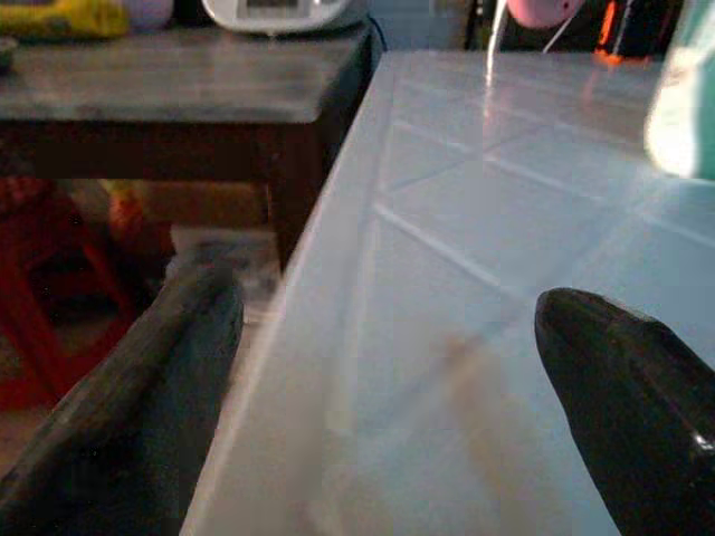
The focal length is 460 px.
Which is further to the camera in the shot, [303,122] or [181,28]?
[181,28]

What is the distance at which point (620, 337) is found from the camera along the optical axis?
74 millimetres

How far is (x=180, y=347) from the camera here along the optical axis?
6.9 cm

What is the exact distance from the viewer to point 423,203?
24.4 cm

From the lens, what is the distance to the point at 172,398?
6.6cm

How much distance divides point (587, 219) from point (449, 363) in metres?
0.131

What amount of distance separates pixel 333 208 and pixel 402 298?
0.082 meters

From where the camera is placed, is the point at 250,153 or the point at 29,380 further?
the point at 29,380

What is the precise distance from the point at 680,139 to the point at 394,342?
0.750 ft

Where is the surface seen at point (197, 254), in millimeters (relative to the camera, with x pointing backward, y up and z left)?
(-979, 29, 359)

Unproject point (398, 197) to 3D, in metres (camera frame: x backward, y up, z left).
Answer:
(-0.250, 0.039, -0.020)

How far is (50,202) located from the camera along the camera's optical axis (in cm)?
87.2

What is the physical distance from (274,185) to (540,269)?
1.120 feet

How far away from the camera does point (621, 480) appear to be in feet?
0.239

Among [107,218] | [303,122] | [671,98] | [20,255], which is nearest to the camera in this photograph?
[671,98]

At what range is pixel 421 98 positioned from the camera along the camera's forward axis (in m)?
0.423

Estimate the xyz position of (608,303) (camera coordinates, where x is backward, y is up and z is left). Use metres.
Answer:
(-0.084, -0.007, -0.046)

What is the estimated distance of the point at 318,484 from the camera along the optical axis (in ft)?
0.369

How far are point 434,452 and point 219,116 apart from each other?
391mm

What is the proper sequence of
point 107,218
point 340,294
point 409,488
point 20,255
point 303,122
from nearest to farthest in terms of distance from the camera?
1. point 409,488
2. point 340,294
3. point 303,122
4. point 20,255
5. point 107,218

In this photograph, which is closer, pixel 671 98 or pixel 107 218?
pixel 671 98

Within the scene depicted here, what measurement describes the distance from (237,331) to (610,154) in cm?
29.4

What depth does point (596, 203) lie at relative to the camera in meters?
0.243
